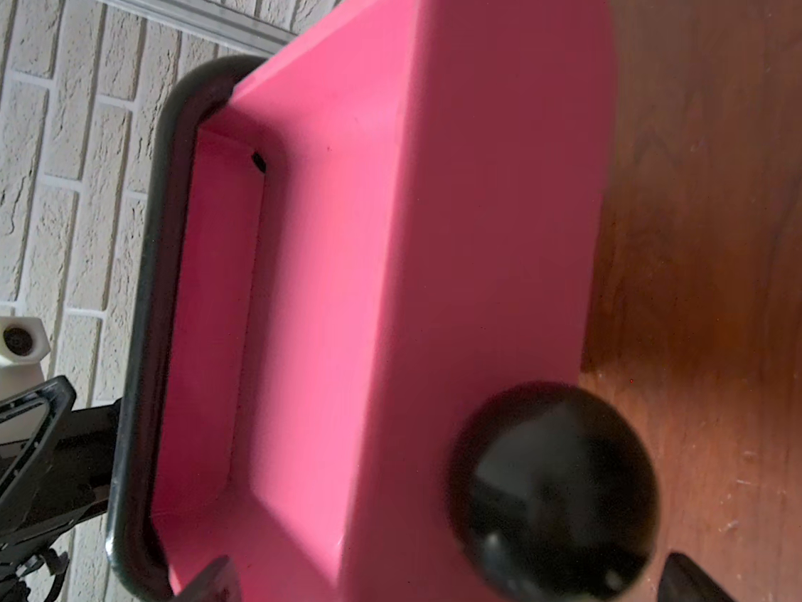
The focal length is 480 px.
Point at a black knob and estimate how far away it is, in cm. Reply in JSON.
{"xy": [552, 474], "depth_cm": 5.9}
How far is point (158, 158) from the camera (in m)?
0.16
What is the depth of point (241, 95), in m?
0.16
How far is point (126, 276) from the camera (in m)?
0.64
